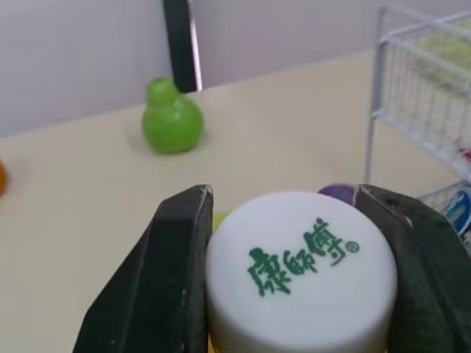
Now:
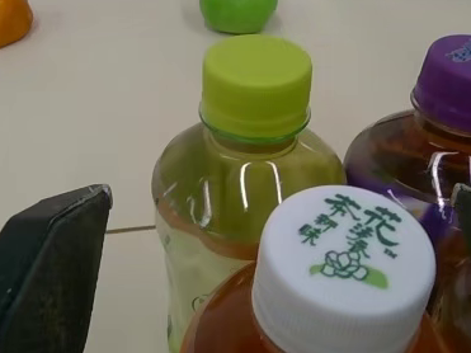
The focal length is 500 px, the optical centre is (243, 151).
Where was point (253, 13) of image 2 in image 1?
[187, 134]
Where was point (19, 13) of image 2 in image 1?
out of view
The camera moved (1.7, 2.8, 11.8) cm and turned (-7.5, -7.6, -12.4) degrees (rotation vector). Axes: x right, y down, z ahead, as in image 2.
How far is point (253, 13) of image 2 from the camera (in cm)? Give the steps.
Same point in image 1: (187, 134)
Lens distortion: small
Without the rotation = (187, 134) rotated by (7.5, 7.6, 12.4) degrees = (265, 64)
Parallax in y = 64 − 13 = 51 px
Pixels from centre = 64 − 151 = -87 px
Depth = (focal length × move down − pixels from centre × move ahead) / parallax = (500 × 2.8 − (-87) × 11.8) / 51 = (1400 − (-1026.6)) / 51 = 2426.6 / 51 = 47.6 cm
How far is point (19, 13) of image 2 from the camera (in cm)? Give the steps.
Same point in image 1: out of view, so can't triangulate
Depth by eye ≈ 45.4 cm
